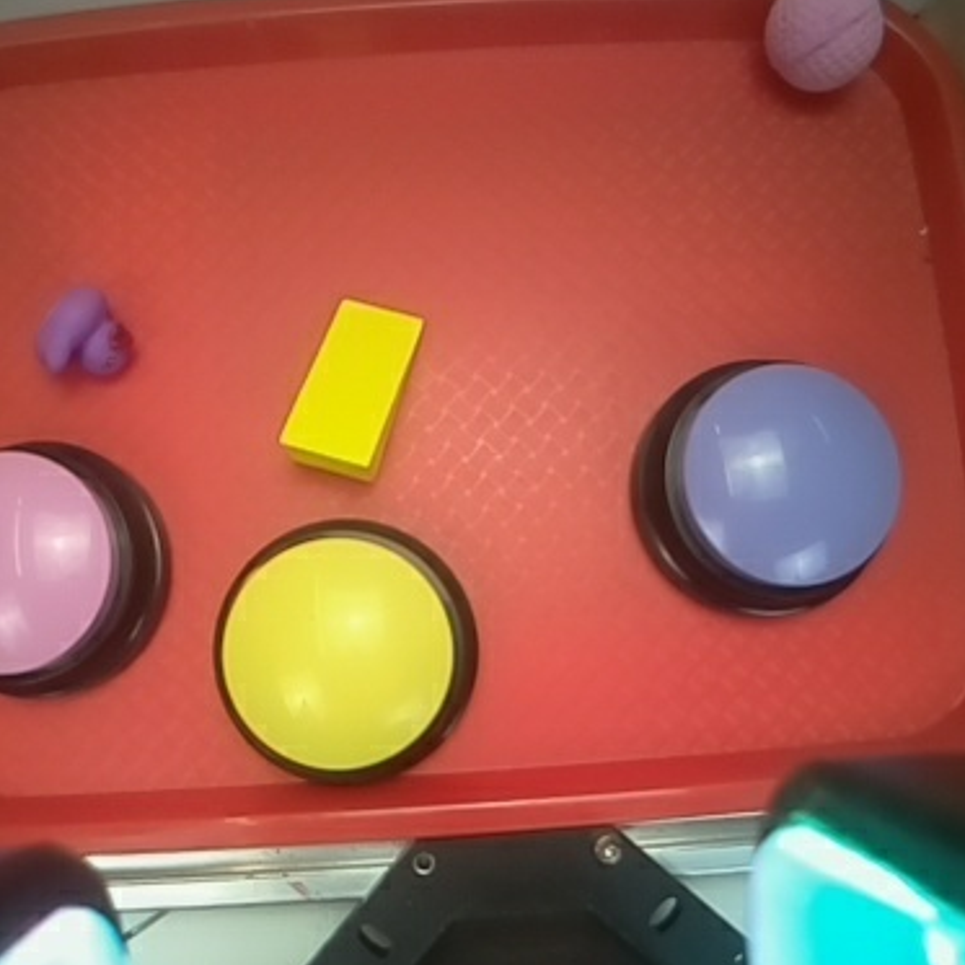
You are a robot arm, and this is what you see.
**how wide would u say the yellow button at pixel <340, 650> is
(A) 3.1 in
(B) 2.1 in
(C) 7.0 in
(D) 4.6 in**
A

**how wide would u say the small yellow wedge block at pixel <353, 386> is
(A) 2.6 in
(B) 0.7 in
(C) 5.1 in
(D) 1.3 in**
D

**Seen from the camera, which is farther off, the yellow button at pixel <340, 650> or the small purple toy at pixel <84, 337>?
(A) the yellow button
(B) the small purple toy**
B

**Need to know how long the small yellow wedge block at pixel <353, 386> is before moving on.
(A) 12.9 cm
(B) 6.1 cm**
B

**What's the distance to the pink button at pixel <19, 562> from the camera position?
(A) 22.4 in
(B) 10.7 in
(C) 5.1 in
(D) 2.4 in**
B

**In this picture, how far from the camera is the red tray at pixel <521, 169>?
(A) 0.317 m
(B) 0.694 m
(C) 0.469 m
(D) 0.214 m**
A

